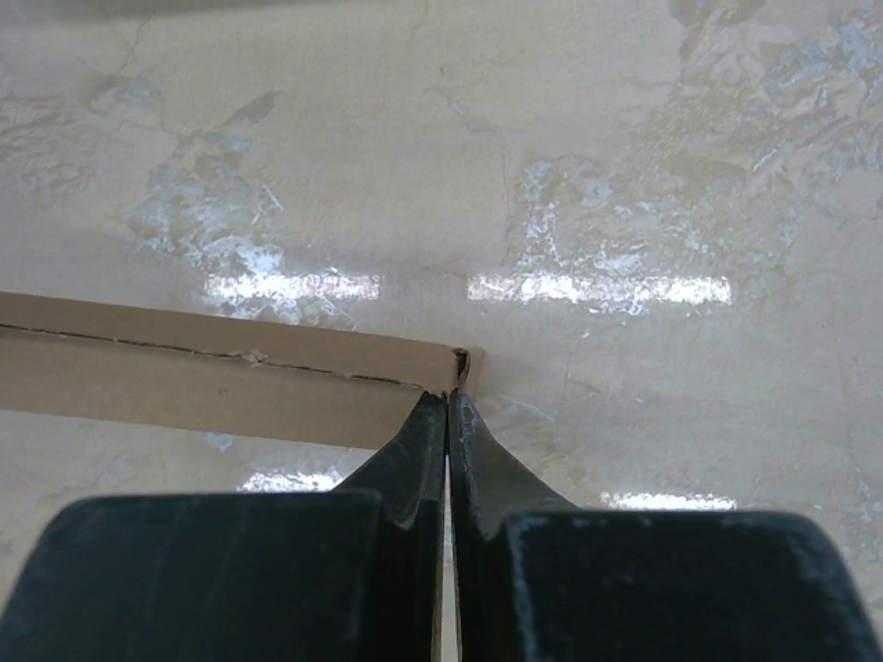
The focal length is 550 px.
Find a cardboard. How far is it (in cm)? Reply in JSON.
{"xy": [80, 359], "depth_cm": 16.4}
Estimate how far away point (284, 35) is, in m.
0.309
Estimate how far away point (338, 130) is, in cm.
30.2
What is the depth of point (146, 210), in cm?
31.8
